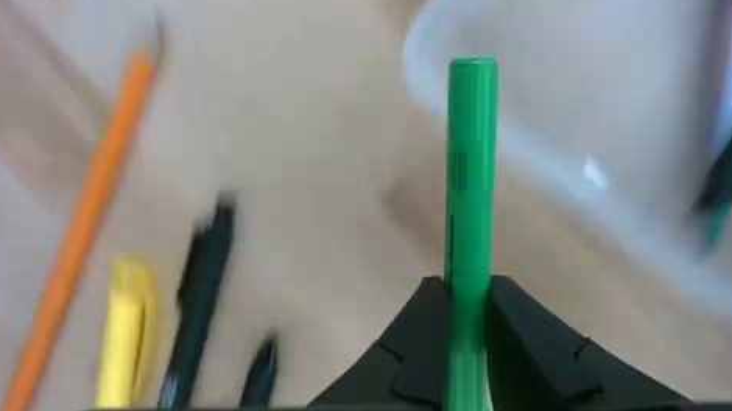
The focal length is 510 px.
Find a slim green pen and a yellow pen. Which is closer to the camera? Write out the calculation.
Slim green pen: pixel (471, 72), depth ≈ 9.3 cm
Yellow pen: pixel (131, 323), depth ≈ 17.3 cm
Depths: 9.3 < 17.3
Answer: slim green pen
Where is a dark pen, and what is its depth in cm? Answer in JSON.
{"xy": [201, 282], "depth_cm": 17.3}
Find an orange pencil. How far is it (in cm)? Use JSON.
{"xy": [142, 66], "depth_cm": 17.5}
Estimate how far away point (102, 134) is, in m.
0.18
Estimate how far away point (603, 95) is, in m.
0.17
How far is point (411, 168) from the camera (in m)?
0.18
